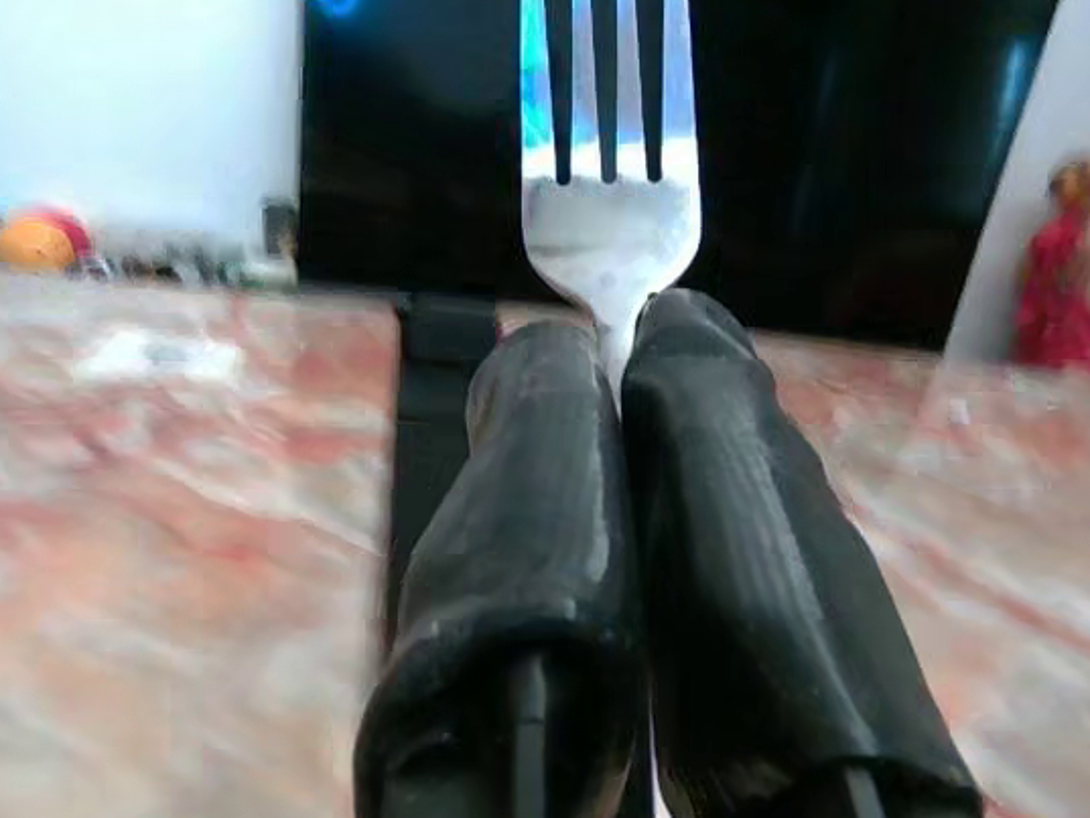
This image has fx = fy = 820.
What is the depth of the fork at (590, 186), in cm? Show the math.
Physical size: about 2.3 cm
Edges: (522, 186), (699, 186)
Size in pixels = 699 - 522 = 177 px
Distance from the camera = focal length * physical size / size in pixels = 820 * 2.3 / 177 = 10.7 cm
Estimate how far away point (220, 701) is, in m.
0.294
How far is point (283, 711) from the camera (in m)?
0.294
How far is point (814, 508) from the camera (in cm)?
7.3
